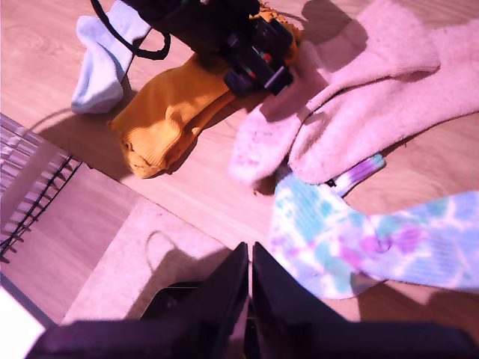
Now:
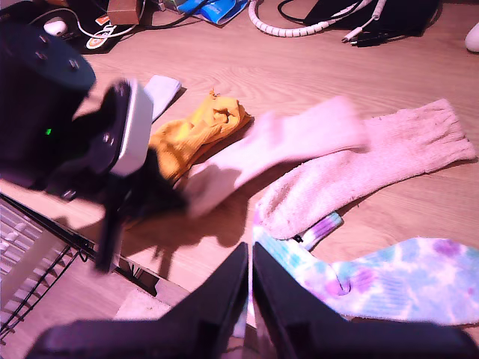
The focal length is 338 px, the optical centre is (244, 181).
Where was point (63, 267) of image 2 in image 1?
[70, 171]
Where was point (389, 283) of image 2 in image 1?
[439, 245]
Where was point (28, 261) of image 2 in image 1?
[35, 165]
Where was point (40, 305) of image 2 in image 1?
[51, 207]
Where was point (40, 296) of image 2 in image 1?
[50, 199]
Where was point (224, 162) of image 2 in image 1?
hidden
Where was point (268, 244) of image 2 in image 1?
[295, 188]
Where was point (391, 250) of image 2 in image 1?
[443, 205]
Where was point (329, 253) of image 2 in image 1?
[366, 201]
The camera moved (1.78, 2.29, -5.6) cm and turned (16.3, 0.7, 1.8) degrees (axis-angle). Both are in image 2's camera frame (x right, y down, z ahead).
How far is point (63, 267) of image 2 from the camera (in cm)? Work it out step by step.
Same point in image 1: (70, 171)
Lens distortion: small
Corrected for the turn = (70, 171) rotated by (-16.3, -0.7, -1.8) degrees = (60, 275)
Shift in y = 275 - 267 = 8 px, too small to triangulate
Estimated depth ≈ 141.6 cm
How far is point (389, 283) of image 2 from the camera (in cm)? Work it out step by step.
Same point in image 1: (439, 245)
Lens distortion: small
Corrected for the turn = (439, 245) rotated by (-16.3, -0.7, -1.8) degrees = (456, 345)
Shift in x = 456 - 389 = 67 px
Pixels from centre = 456 - 244 = 212 px
Depth = (focal length · move right - pixels from centre · move ahead) / shift = (338 · 1.78 - 212 · (-5.6)) / 67 = (601.64 - (-1187.2)) / 67 = 1788.84 / 67 = 26.7 cm
